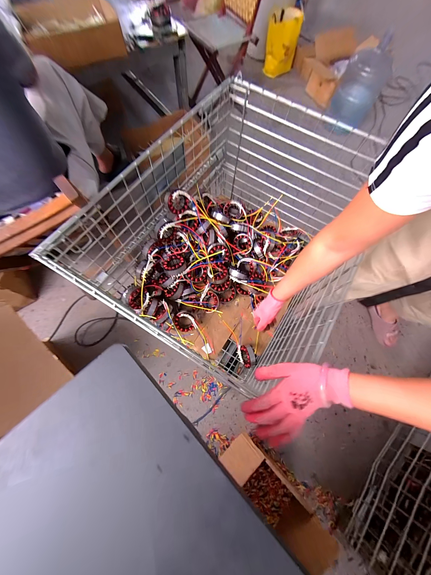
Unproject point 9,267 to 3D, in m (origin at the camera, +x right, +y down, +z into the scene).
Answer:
(-0.604, -0.059, 0.602)

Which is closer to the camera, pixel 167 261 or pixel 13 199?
pixel 13 199

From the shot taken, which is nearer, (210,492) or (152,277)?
(210,492)

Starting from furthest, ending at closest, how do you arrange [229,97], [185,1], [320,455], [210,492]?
[185,1] → [320,455] → [229,97] → [210,492]

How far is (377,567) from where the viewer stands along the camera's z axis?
1.899ft

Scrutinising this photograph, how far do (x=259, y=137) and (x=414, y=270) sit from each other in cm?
66.6

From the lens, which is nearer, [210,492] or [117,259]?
[210,492]

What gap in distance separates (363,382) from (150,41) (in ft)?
4.246

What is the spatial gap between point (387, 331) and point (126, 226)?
4.021 feet

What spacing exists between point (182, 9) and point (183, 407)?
2904 millimetres

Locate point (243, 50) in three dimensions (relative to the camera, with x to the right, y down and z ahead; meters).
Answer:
(0.158, -1.328, 1.139)

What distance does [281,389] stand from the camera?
1.116ft

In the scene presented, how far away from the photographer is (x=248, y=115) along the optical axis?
0.715 metres

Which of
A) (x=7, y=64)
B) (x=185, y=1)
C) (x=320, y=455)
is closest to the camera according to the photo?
(x=7, y=64)

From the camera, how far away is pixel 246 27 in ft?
3.529

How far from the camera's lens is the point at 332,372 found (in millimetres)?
341

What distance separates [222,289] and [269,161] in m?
0.543

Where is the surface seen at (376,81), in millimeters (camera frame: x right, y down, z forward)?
(973, -1250, 1236)

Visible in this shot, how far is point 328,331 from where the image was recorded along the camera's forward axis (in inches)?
16.10

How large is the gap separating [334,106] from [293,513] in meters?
2.090

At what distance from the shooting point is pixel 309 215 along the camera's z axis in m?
0.913

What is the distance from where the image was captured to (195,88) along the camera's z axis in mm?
1354

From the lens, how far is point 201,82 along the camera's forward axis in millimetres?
1373
